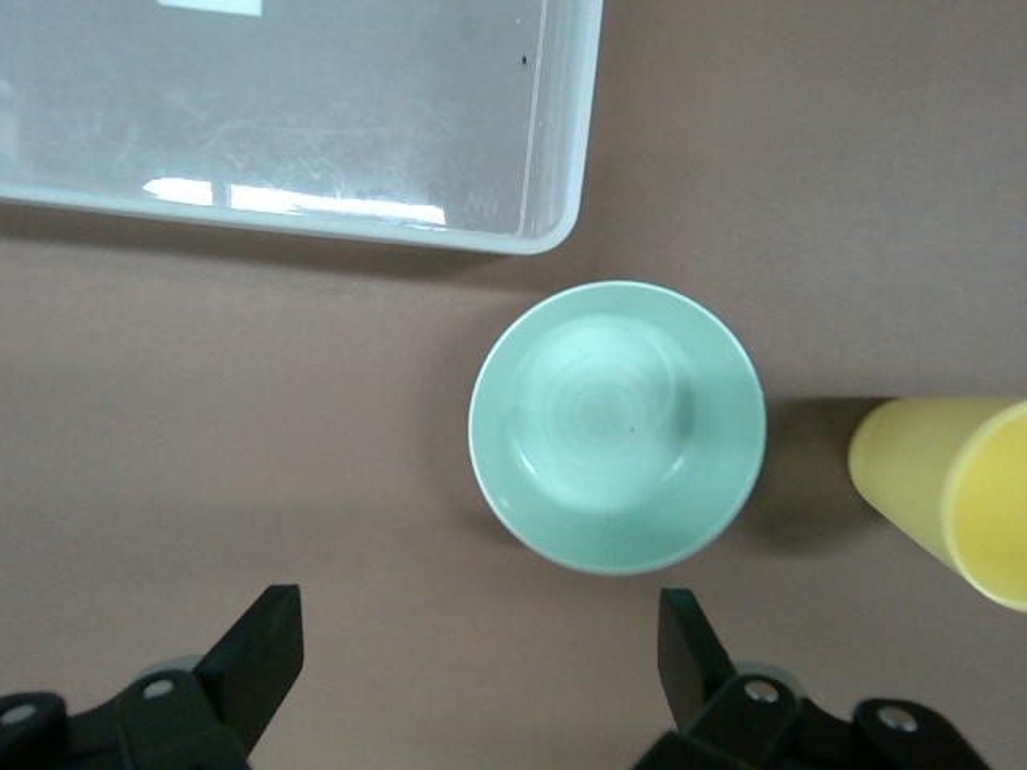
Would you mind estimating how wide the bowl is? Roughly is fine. approx. 5 inches
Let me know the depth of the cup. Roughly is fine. approx. 9 inches
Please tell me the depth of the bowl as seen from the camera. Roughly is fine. approx. 12 inches
